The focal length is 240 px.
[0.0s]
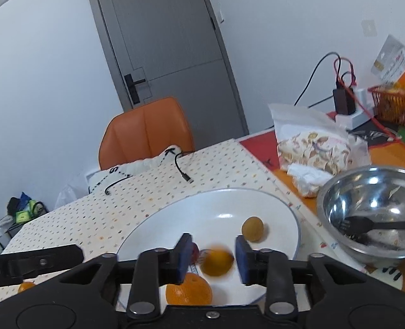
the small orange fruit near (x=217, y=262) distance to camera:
11.9cm
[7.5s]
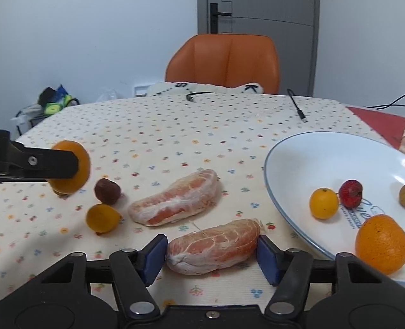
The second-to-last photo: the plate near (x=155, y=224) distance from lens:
31.2cm
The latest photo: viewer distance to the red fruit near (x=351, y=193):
17.8cm
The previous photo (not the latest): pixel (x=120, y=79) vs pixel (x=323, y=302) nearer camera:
Pixel (x=323, y=302)
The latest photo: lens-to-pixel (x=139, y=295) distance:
6.1cm
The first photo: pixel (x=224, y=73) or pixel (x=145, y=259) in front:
Pixel (x=145, y=259)
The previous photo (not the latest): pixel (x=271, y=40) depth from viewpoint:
108.3cm
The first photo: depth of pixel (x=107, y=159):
104.1cm
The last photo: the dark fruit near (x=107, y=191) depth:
20.3cm
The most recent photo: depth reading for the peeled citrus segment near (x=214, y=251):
12.3cm
